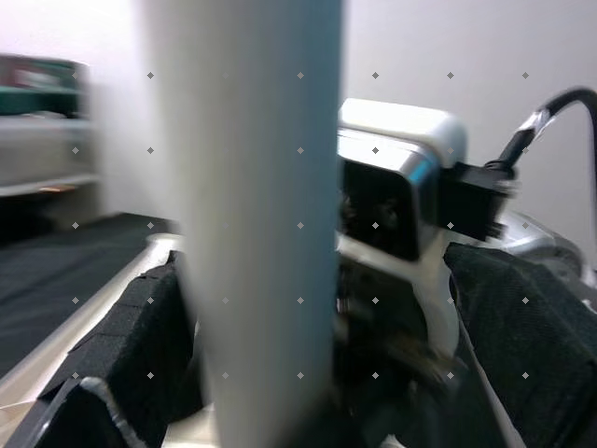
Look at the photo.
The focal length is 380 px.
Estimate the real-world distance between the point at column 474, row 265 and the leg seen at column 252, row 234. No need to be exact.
~5cm
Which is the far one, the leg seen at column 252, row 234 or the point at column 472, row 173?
The point at column 472, row 173 sits farther back.
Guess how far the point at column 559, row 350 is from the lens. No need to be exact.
Looks like 6cm.
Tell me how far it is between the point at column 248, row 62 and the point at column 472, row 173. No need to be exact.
It comes to 8cm.
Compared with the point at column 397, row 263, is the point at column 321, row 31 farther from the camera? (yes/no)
no
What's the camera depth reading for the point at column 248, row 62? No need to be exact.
Roughly 6cm.
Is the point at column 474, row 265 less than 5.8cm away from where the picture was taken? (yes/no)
no
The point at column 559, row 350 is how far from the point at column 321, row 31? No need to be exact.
I get 7cm.
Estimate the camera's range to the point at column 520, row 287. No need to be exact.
Roughly 7cm from the viewpoint.
